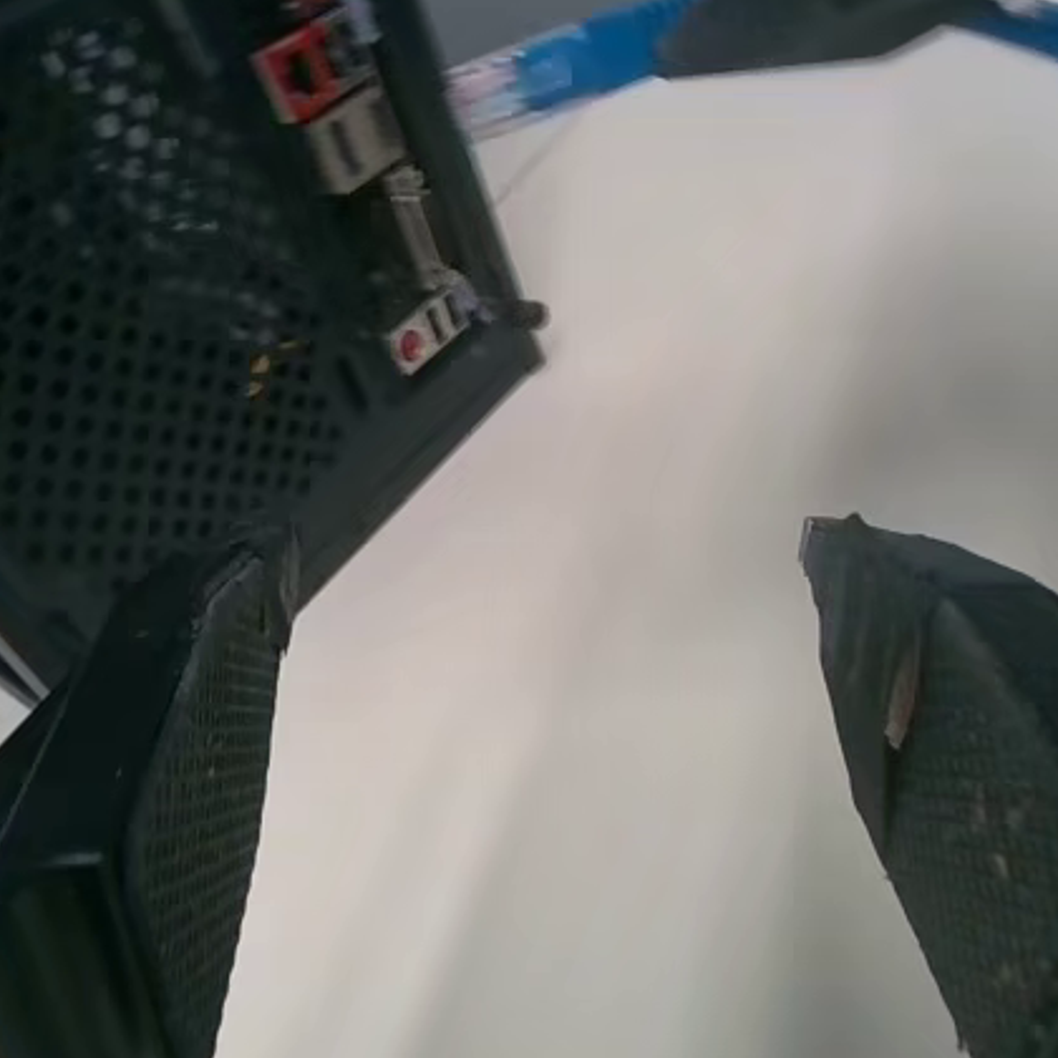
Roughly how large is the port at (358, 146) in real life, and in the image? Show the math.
Physical size ≈ 2.1 cm
Endpoints: (335, 108), (376, 175)
Size in pixels = √((376 - 335)² + (175 - 108)²) = 79 px
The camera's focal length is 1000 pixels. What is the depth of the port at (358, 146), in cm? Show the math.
Depth = focal length · physical size / size in pixels = 1000 · 2.1 / 79 = 26.6 cm
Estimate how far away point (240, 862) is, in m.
0.083
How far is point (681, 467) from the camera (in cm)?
27.6
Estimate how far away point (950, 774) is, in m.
0.073
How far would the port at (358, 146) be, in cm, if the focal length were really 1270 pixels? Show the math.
Depth = focal length · physical size / size in pixels = 1270 · 2.1 / 79 = 33.8 cm
